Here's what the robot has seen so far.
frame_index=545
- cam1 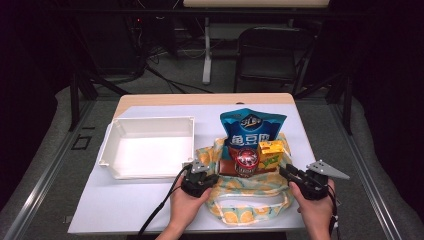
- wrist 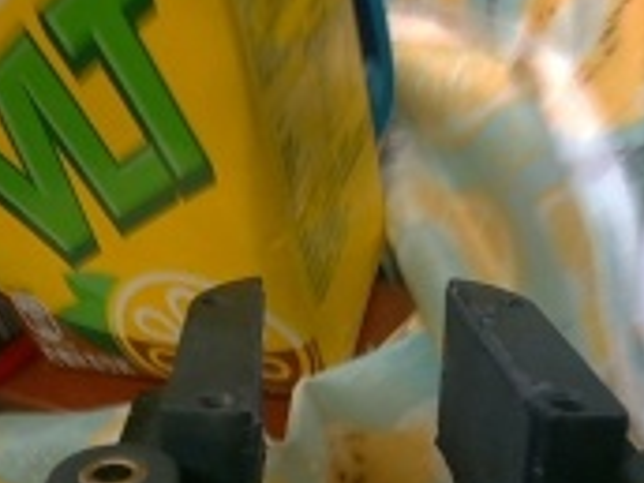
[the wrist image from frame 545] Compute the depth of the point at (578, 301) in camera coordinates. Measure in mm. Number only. 131
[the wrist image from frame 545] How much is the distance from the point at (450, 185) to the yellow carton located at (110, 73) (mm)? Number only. 78
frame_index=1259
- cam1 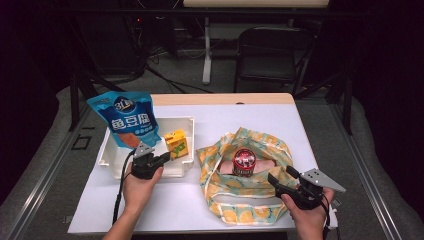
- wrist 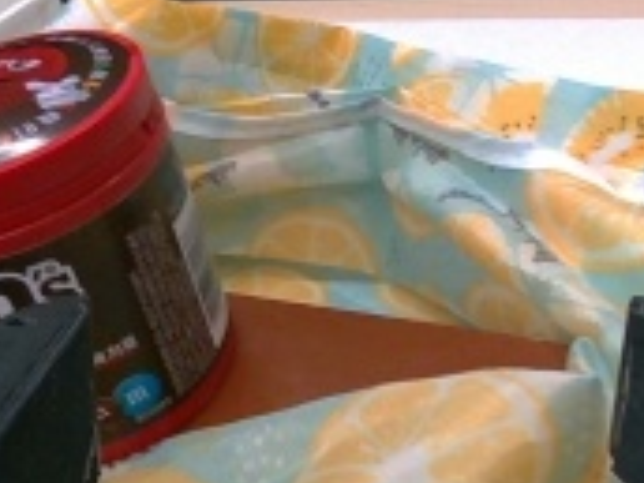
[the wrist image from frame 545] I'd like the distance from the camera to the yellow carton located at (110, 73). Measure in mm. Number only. 106
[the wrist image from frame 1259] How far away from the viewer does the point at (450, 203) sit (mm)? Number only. 225
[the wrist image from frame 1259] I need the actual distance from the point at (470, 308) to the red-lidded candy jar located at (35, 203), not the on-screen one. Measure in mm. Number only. 133
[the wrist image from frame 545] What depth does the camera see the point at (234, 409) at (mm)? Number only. 72
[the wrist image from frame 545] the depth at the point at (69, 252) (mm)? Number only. 132
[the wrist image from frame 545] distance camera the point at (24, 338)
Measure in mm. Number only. 166
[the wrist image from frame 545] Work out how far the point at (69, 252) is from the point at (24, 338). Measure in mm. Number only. 44
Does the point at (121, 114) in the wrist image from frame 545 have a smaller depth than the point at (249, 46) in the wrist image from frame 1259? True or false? True.
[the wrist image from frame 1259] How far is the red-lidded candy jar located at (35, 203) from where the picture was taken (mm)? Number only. 138
